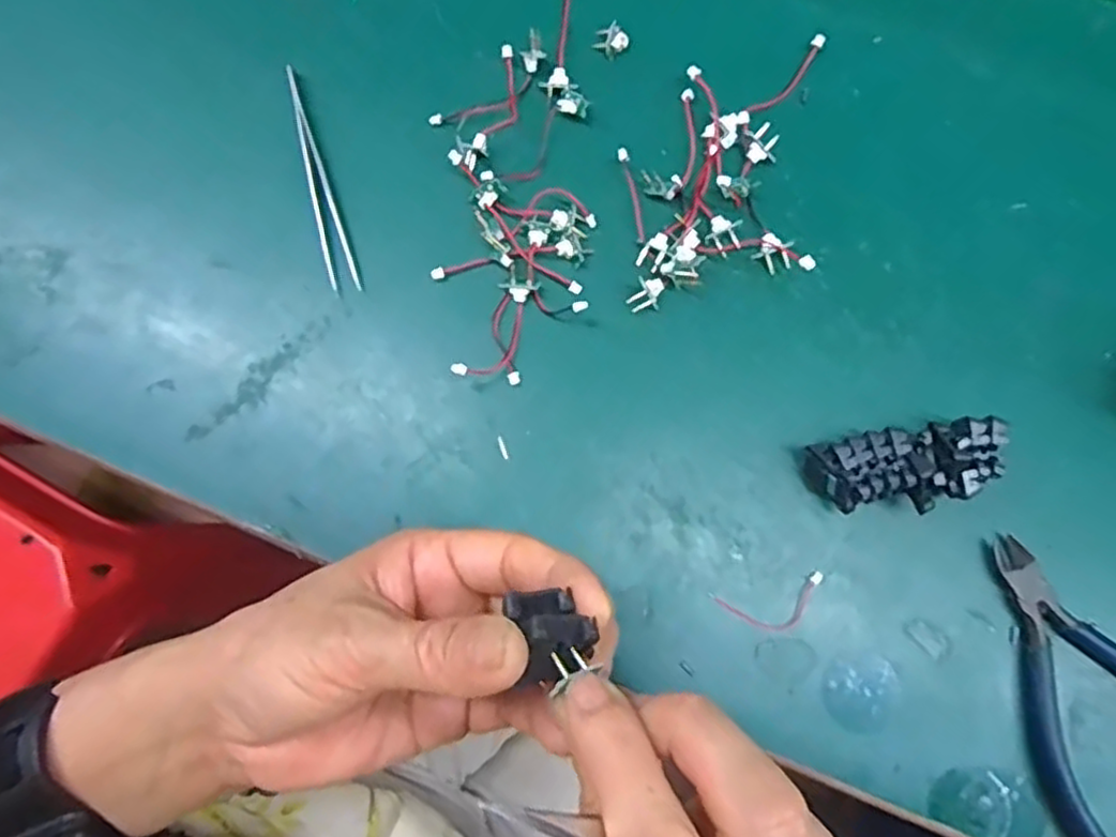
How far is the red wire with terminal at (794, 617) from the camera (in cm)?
28.5
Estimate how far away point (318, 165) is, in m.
0.310
